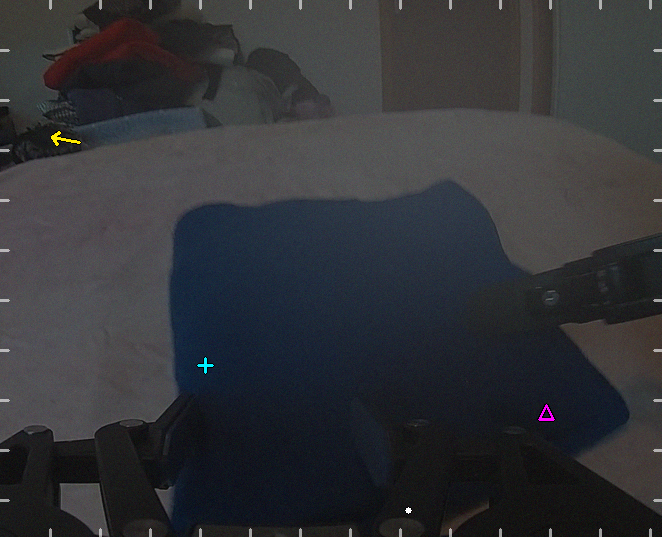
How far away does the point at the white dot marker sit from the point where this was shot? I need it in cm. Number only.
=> 6.4
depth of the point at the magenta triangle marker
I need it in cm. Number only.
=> 17.7
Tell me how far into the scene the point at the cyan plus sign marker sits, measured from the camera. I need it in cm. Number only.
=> 20.1
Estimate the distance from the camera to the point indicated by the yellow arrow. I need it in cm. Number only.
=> 67.6
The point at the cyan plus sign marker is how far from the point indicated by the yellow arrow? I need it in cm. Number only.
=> 72.4
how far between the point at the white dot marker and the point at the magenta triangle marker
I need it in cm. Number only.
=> 14.4
